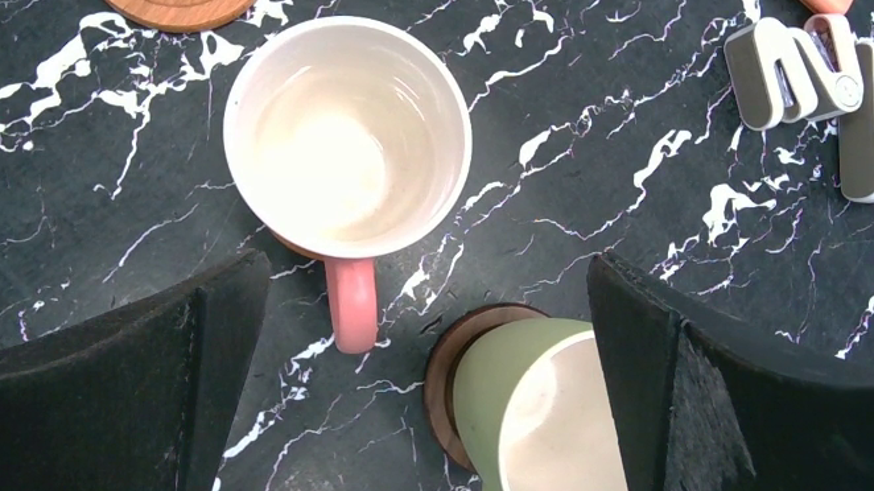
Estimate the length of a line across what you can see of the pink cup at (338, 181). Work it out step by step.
True span ≈ 7.8 cm
Edge pixels: (269, 226), (464, 102)
Span in the image = √((464 - 269)² + (226 - 102)²) = 231 px
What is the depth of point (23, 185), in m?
0.259
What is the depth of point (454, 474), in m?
0.295
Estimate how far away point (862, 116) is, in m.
0.365
